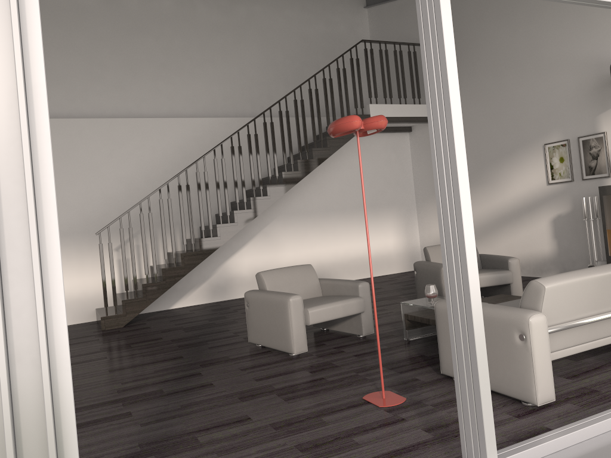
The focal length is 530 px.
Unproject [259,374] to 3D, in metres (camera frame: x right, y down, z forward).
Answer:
(-0.37, 1.31, 4.17)

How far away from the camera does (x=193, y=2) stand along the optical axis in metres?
9.71

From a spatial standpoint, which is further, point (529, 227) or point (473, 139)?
point (473, 139)

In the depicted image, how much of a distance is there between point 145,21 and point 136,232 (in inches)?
153

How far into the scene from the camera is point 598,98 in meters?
6.76

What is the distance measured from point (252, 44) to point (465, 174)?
8689 millimetres

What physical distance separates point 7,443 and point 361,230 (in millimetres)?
8579

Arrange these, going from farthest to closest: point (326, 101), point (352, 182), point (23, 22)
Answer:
point (352, 182), point (326, 101), point (23, 22)

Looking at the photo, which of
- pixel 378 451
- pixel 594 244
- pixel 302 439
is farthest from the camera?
pixel 594 244

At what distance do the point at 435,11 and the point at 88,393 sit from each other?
3.70 m

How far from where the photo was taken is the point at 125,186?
8.06 metres

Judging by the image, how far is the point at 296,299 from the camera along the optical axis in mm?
4600

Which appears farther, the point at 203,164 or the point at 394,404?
the point at 203,164

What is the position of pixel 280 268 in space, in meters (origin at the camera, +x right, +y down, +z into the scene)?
(-0.26, 0.61, 5.38)

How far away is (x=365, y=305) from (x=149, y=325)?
329 cm

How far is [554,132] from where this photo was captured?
291 inches

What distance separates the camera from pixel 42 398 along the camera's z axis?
4.84 feet

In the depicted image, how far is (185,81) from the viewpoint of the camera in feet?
31.4

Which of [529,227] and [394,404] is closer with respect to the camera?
[394,404]

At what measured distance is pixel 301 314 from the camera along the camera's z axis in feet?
15.1

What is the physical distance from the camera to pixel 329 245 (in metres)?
9.47

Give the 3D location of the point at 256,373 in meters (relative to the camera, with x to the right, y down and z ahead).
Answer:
(-0.39, 1.32, 4.21)

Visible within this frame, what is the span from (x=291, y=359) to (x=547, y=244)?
4.82 metres
